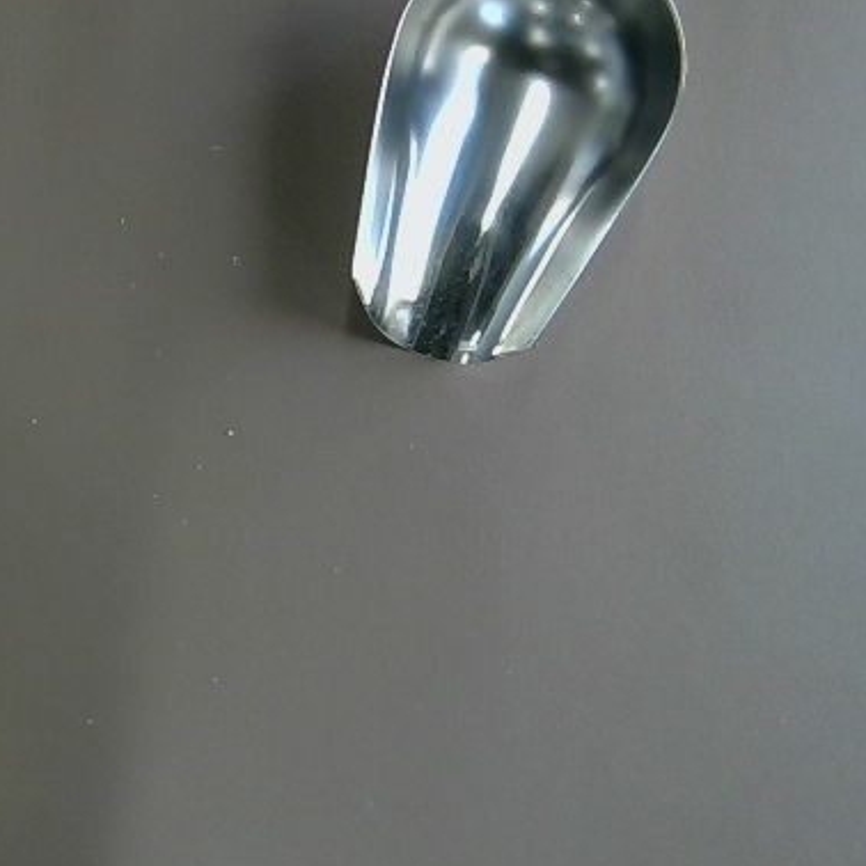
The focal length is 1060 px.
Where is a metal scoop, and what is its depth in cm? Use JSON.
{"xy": [534, 79], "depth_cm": 37.7}
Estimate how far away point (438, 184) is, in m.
0.375
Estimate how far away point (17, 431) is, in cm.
38.0
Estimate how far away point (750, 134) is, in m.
0.392
